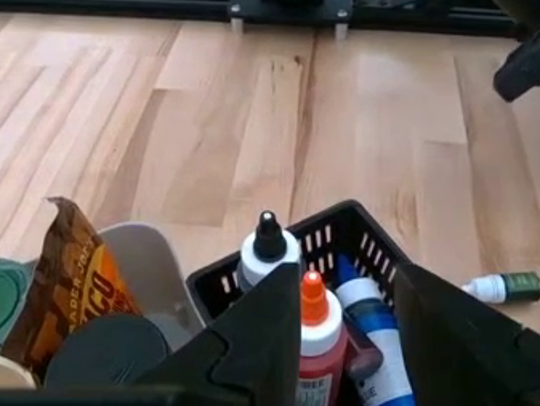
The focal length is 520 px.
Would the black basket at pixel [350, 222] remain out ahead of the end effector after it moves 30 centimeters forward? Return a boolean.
False
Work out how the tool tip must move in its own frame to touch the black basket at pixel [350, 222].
1.7 centimeters right, 6.6 centimeters down, 19.8 centimeters forward
